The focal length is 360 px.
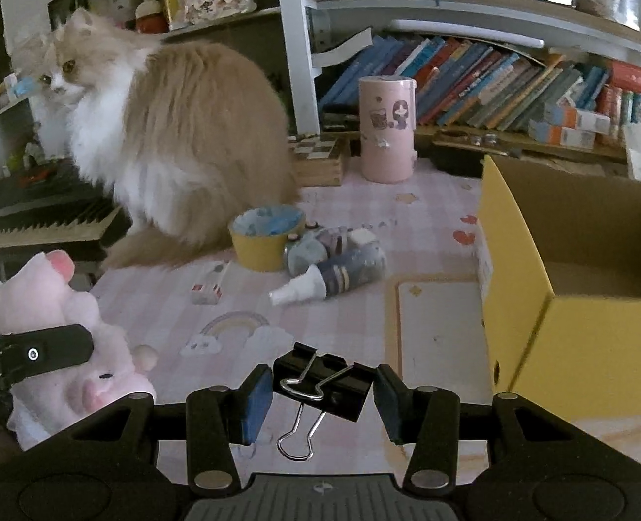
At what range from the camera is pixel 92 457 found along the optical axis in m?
0.05

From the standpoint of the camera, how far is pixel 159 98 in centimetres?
36.0

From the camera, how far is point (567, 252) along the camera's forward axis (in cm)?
34.7

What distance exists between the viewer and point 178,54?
1.203ft

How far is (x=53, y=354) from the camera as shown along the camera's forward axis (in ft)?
0.37

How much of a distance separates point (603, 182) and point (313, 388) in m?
0.36

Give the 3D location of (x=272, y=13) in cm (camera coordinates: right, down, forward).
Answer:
(-9.2, -48.7, 59.8)

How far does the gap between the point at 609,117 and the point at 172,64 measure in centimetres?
79.6

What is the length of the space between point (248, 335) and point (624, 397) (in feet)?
1.02

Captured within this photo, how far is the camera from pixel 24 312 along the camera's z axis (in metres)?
0.13

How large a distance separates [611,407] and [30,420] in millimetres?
349

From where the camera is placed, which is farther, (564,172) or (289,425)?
(564,172)

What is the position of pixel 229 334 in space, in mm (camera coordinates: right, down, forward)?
(-83, 66, 320)

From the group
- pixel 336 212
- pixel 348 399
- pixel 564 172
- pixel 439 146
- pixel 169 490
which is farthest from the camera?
pixel 439 146

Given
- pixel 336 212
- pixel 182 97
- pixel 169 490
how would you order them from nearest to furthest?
1. pixel 169 490
2. pixel 182 97
3. pixel 336 212

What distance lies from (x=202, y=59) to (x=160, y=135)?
10.7 centimetres

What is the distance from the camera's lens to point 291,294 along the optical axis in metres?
0.33

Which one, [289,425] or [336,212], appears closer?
[289,425]

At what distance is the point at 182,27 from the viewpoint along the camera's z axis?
599 millimetres

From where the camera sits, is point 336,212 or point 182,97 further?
point 336,212

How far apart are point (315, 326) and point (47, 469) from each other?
0.916ft

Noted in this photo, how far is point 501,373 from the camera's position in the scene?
0.22 metres

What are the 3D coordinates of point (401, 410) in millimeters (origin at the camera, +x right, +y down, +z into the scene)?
(22, 40, 92)
